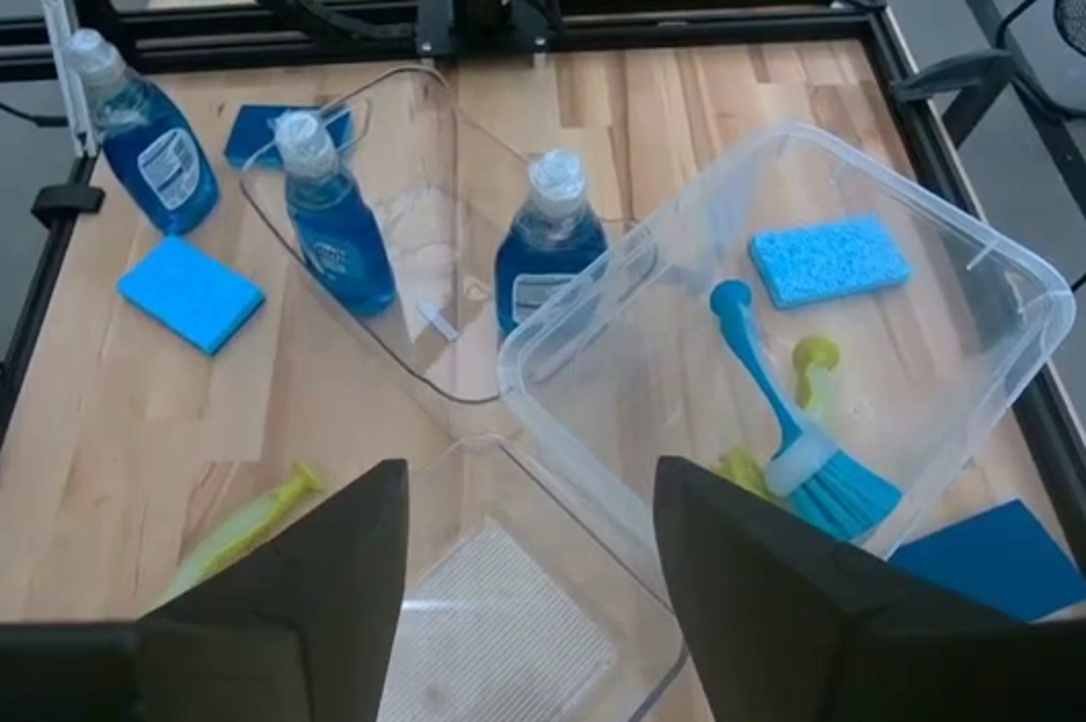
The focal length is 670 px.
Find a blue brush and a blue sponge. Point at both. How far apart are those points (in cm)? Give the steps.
Blue brush: at (842, 499), depth ≈ 27.6 cm
Blue sponge: at (830, 261), depth ≈ 50.7 cm
Difference in the image plane ≈ 18.2 cm
Depth difference = 50.7 - 27.6 = 23.1 cm
Total distance = √(difference in the image plane² + depth difference²) = √(18.2² + 23.1²) = 29.4 cm
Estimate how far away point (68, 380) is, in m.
0.51
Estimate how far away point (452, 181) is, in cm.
57.8
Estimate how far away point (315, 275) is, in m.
0.49
